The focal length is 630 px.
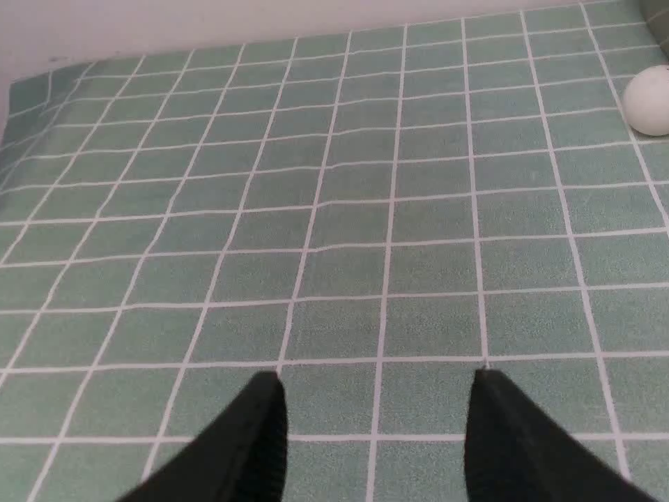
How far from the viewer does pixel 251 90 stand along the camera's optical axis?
49.2 cm

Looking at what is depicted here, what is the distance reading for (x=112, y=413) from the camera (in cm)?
29.0

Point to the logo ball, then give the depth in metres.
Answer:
(659,100), 0.347 metres

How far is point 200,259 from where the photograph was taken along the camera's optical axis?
1.173ft

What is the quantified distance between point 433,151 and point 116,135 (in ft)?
0.782

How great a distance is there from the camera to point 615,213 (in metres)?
0.328

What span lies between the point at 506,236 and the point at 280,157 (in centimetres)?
16.5

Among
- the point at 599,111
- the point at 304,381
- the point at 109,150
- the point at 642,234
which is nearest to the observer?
the point at 304,381

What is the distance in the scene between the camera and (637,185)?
1.117 feet

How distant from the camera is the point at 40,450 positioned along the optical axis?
0.282 metres

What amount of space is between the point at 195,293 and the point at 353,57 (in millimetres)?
260

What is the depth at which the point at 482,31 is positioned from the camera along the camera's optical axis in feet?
1.652

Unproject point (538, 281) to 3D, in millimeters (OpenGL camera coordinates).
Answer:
(99, -15, -302)

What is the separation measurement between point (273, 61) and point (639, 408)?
0.393 m

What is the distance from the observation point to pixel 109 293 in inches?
13.77

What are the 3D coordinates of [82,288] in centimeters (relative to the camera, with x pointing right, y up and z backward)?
(-13.9, -2.1, -35.7)

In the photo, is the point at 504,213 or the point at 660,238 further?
the point at 504,213

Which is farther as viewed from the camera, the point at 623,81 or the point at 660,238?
the point at 623,81
